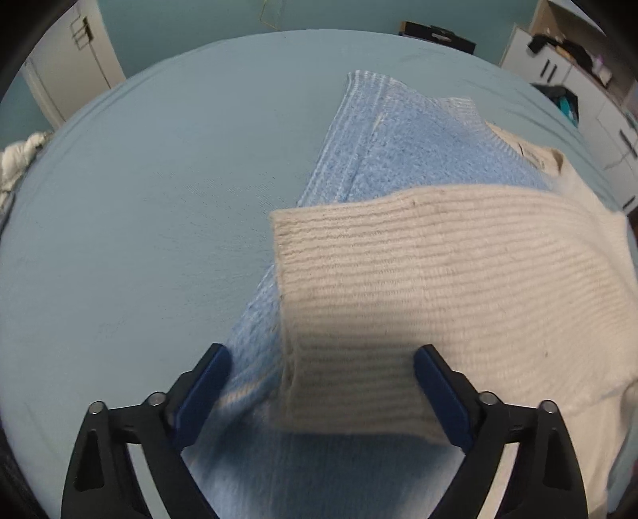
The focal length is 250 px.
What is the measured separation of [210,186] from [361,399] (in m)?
0.19

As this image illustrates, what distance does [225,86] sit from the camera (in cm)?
24.8

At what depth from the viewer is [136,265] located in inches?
6.18

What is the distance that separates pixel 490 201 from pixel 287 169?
0.16 meters

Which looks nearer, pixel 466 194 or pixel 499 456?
pixel 499 456

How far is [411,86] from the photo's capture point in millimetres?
255

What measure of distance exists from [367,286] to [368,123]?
0.497ft

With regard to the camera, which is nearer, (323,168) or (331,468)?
(331,468)

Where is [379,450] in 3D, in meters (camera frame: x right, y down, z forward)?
(0.031, 0.094, 0.110)

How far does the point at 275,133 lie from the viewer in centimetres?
20.5

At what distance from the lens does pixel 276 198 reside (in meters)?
0.18

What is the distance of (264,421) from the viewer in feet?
0.39

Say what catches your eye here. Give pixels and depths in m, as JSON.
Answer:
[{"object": "cream ribbed knit sweater", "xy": [458, 279], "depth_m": 0.143}, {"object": "blue knit", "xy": [419, 135], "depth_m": 0.187}]

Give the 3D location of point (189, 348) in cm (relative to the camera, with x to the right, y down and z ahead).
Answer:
(-8.5, 4.5, 13.9)

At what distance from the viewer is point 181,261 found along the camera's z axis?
15.8cm

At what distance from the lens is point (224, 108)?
0.22m

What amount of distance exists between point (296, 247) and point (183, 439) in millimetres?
118

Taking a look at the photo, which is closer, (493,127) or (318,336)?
(318,336)
